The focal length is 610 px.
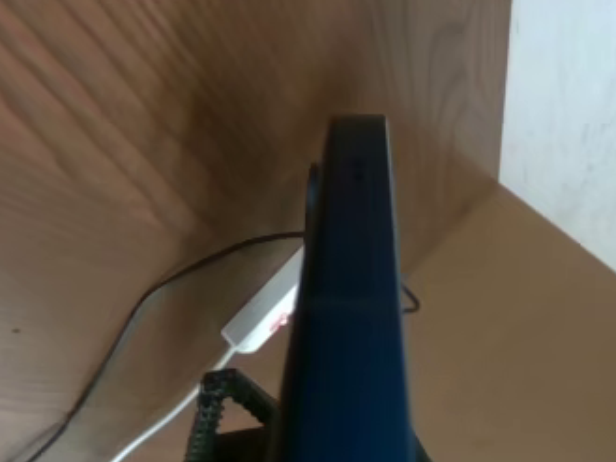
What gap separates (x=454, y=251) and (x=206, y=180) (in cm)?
66.2

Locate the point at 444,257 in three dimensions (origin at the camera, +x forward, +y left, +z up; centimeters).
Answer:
(99.0, -22.6, -4.3)

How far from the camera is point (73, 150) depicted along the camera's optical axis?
307mm

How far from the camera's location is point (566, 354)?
891 mm

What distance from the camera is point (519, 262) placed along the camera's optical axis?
0.95 meters

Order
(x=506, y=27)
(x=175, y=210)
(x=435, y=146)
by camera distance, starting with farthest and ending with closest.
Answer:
(x=435, y=146)
(x=506, y=27)
(x=175, y=210)

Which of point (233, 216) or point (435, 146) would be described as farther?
point (435, 146)

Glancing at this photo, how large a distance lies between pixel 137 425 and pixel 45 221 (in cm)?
35.2

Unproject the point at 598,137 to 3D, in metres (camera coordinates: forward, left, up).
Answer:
(0.634, -0.313, 0.101)

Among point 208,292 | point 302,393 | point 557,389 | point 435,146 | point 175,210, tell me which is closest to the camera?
point 302,393

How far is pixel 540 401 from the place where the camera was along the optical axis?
883mm

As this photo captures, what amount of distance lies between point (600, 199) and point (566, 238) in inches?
8.06

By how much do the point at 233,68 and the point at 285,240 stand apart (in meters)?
0.24

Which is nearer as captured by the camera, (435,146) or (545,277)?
(435,146)

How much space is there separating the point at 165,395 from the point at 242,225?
0.23 metres

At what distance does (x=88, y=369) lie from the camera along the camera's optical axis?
1.546ft

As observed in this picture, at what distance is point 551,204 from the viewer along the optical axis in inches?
35.71

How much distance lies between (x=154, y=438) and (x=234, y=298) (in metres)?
0.22

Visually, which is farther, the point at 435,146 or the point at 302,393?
the point at 435,146

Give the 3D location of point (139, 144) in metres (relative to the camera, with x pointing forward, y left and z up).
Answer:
(0.338, 0.091, 0.047)

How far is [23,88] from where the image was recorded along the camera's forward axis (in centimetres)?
26.3

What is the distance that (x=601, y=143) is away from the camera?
0.63 meters

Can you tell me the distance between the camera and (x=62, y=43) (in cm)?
26.1
